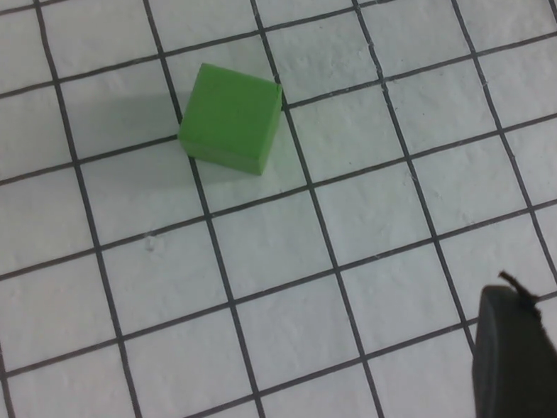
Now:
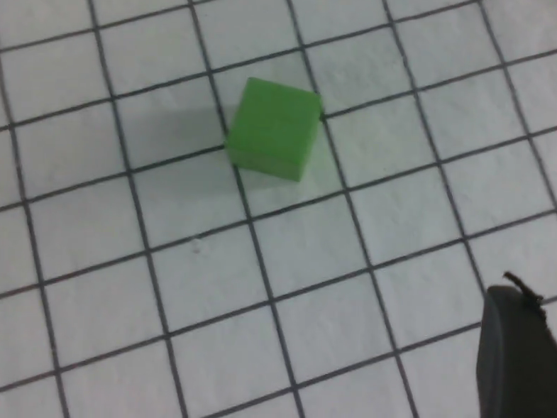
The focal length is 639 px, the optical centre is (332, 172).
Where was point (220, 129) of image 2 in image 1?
[174, 117]
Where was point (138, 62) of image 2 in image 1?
[86, 43]
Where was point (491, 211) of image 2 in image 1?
[462, 210]
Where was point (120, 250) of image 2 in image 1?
[69, 247]
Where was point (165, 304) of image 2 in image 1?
[117, 305]
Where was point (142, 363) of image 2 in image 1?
[93, 368]
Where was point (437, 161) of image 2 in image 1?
[406, 156]
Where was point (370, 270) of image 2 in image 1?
[336, 271]
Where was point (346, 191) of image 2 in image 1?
[311, 186]
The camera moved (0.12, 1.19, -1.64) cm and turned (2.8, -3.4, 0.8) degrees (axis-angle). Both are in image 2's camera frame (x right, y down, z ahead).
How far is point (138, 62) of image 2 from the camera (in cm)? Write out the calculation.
Match in image 1: (86, 43)
Lens distortion: small
Without the rotation = (86, 43) rotated by (-2.8, 3.4, -0.8) degrees = (129, 81)
Parallax in y = 81 - 62 = 19 px
Pixels from centre = 81 - 172 = -91 px
Depth = (focal length · move down - pixels from centre · move ahead) / parallax = (639 · 1.19 - (-91) · (-1.64)) / 19 = (760.41 - 149.24) / 19 = 611.17 / 19 = 32.2 cm
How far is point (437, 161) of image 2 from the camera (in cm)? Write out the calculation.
Match in image 1: (406, 156)
Lens distortion: small
Without the rotation = (406, 156) rotated by (-2.8, 3.4, -0.8) degrees = (445, 186)
Parallax in y = 186 - 161 = 25 px
Pixels from centre = 186 - 172 = 14 px
Depth = (focal length · move down - pixels from centre · move ahead) / parallax = (639 · 1.19 - 14 · (-1.64)) / 25 = (760.41 - (-22.96)) / 25 = 783.37 / 25 = 31.3 cm
